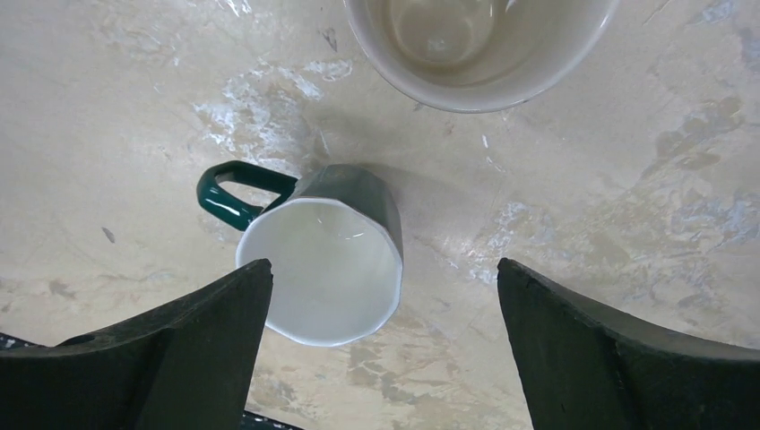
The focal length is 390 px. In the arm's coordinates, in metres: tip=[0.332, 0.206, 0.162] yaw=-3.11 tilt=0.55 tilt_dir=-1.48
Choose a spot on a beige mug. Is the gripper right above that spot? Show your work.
Beige mug: pixel (475, 44)
Where the gripper would land: (388, 228)
Gap right in the image ~ 0.054 m
Gap up in the image ~ 0.108 m
Image right, in the arm's axes = (cos(yaw), sin(yaw)) = (cos(-3.11), sin(-3.11)) = (-1.000, -0.032)
Image up, in the arm's axes = (-sin(yaw), cos(yaw)) = (0.032, -1.000)
Move = gap right * image right + gap up * image up = 0.054 * (-1.000, -0.032) + 0.108 * (0.032, -1.000) = (-0.051, -0.110) m
Target = tip + move = (0.332, 0.206) + (-0.051, -0.110) = (0.281, 0.096) m
Length of the move = sqrt((-0.051)**2 + (-0.110)**2) = 0.121 m
Lined up (within 0.02 m)? 0.121 >= 0.02, so no
